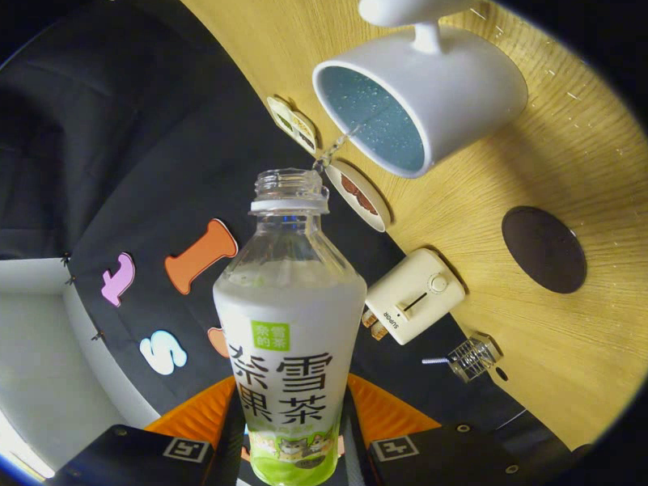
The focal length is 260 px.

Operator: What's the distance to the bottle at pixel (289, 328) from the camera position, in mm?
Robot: From the lens, the bottle at pixel (289, 328) is about 77 millimetres away.
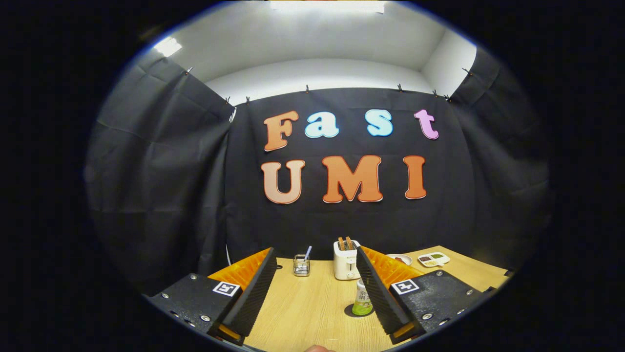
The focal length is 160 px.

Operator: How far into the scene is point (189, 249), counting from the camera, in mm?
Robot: Measured from the camera, point (189, 249) is 615 millimetres away.
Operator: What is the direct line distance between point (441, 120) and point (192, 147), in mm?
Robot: The distance from point (441, 120) to point (192, 147) is 1782 millimetres.
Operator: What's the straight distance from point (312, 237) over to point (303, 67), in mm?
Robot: The actual distance between point (312, 237) and point (303, 67) is close to 2225 millimetres.
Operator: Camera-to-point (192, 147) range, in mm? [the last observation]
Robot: Point (192, 147) is at a depth of 732 millimetres.
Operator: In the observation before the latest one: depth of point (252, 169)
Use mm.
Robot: Point (252, 169) lies at roughly 777 millimetres from the camera.
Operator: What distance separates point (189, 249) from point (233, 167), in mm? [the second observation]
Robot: The actual distance between point (189, 249) and point (233, 167) is close to 699 millimetres.
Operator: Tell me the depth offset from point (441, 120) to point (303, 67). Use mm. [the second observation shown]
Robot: The offset in depth of point (303, 67) relative to point (441, 120) is 697 millimetres.
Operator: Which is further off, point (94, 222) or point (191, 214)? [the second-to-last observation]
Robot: For point (94, 222) versus point (191, 214), the deeper object is point (94, 222).
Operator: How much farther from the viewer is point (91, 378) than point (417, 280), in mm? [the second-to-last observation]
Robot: From the viewpoint, point (91, 378) is farther than point (417, 280) by approximately 890 millimetres.
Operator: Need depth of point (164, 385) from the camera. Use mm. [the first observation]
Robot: The depth of point (164, 385) is 800 millimetres.
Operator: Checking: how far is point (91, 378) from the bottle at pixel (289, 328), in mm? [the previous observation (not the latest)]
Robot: Measured point to point, point (91, 378) and the bottle at pixel (289, 328) are 2579 millimetres apart.
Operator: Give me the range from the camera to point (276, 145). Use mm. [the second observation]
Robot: Point (276, 145) sits 1005 millimetres from the camera.
